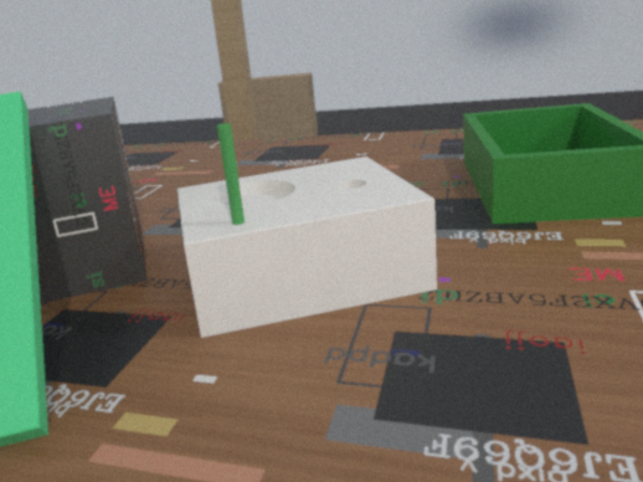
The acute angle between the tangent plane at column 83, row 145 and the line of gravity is 0 deg.
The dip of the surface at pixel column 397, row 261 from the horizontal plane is 90 deg.
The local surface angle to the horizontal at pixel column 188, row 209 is 0 deg.
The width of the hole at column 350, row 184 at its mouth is 15 mm.
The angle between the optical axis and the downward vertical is 68 deg.
